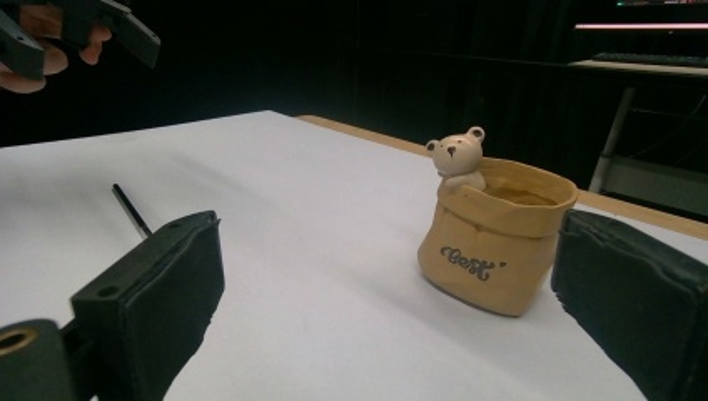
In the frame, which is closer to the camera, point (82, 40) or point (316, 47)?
point (82, 40)

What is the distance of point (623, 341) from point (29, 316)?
28.5cm

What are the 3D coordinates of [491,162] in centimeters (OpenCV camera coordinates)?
(9.6, -2.6, 25.1)

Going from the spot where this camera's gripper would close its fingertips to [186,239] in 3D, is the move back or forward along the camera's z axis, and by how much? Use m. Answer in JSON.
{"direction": "back", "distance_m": 0.039}

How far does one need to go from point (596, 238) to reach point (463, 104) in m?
1.589

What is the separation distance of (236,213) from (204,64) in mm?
1049

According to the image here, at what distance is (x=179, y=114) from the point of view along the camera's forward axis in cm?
118.3

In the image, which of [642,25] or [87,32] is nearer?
[87,32]

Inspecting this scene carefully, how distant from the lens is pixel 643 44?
1310 mm

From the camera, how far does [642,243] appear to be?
69 millimetres

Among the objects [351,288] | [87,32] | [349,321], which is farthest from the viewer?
[87,32]

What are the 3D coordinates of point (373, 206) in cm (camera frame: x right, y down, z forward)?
(2.0, 0.6, 36.1)

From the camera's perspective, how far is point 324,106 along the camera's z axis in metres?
1.616

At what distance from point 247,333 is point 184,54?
3.880ft

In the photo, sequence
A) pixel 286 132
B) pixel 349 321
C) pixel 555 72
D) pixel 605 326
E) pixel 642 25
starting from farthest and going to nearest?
1. pixel 642 25
2. pixel 555 72
3. pixel 286 132
4. pixel 349 321
5. pixel 605 326

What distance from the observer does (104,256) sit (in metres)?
0.269

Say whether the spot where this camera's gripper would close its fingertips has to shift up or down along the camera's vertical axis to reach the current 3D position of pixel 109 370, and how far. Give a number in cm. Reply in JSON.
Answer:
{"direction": "down", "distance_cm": 2.0}

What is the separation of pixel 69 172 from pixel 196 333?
1.470ft

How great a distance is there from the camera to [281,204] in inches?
14.08

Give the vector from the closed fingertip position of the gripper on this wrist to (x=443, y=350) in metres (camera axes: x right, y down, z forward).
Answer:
(0.041, 0.076, 0.088)

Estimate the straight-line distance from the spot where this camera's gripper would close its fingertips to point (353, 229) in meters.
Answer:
0.206

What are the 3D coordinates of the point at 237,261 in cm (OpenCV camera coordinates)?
(-8.6, 4.6, 26.9)

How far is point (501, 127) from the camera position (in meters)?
1.940

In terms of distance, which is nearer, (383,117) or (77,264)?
(77,264)

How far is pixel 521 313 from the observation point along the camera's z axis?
0.730 ft

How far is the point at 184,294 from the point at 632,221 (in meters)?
0.420

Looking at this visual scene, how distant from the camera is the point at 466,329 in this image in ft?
0.703
